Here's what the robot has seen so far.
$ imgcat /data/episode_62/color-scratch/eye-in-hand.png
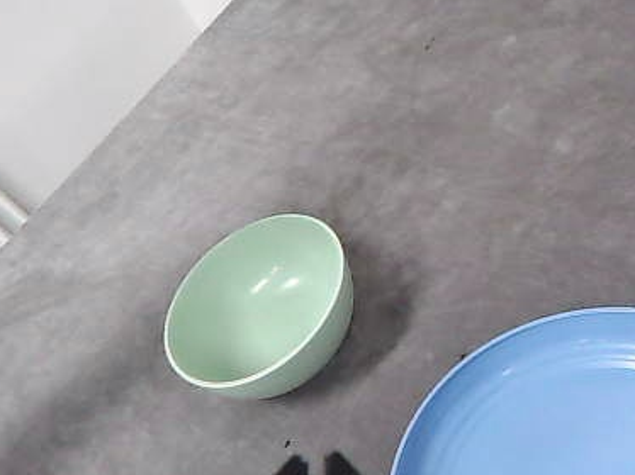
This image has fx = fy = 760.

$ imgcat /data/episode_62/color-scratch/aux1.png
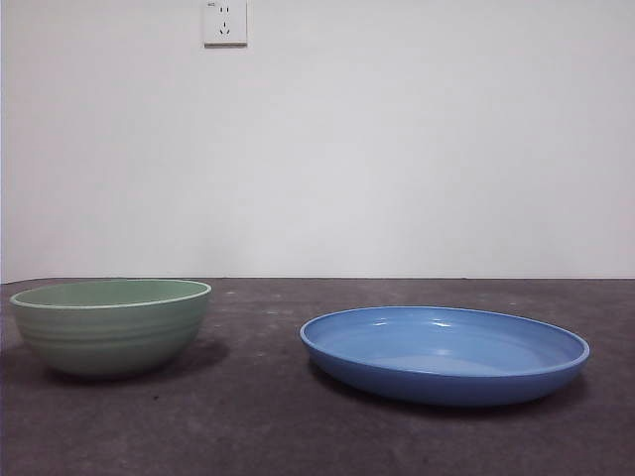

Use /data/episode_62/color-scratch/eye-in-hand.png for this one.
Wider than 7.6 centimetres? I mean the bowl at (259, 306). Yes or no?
yes
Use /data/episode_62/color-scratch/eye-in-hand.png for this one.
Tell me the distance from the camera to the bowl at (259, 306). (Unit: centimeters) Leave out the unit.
55.9
